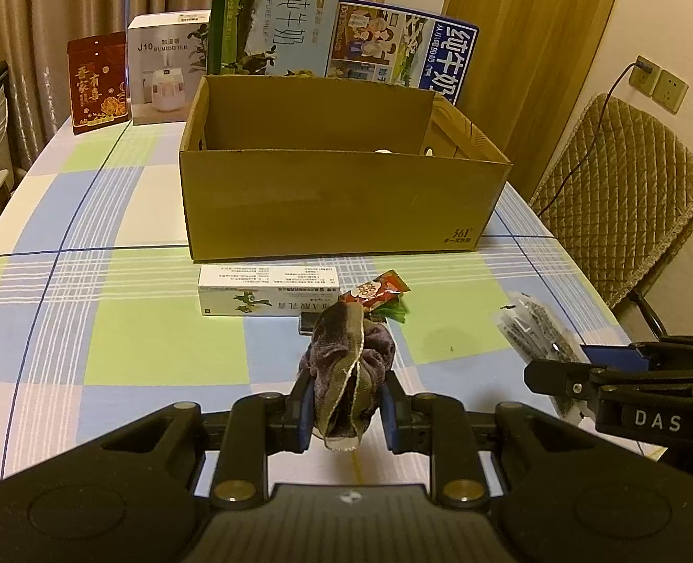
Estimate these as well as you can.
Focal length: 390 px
**Question:** Report the point-to-point distance between the open cardboard box near [339, 203] and the red box near [97, 83]. Tell me briefly.
**Answer:** Roughly 49.9 cm in a straight line.

**Question:** Between the white carton near [266, 292] and the humidifier box near [167, 78], what's the distance? Tell me briefly.
**Answer:** The distance is about 45.4 cm.

**Question:** What's the distance from my viewpoint to the quilted chair near [627, 182]? Tell me briefly.
**Answer:** Roughly 74.4 cm from the viewpoint.

**Question:** Which one's nearer, the dark purple velvet scrunchie near [347, 366] or the open cardboard box near [339, 203]? Tell me briefly.
**Answer:** The dark purple velvet scrunchie, it seems.

**Question:** How far back from the lens is the red box near [97, 83]? Tell me briefly.
**Answer:** About 49.4 cm.

**Question:** Between the red candy wrapper near [379, 292] and the dark purple velvet scrunchie near [347, 366], how far is it? Tell me briefly.
**Answer:** Estimated: 23.8 cm.

**Question:** What distance separates the humidifier box near [167, 78] from the camera? Tell me briefly.
**Answer:** I'd say 53.2 cm.

**Question:** Is the white carton near [266, 292] nearer than 20 cm to the camera or not?
**Answer:** no

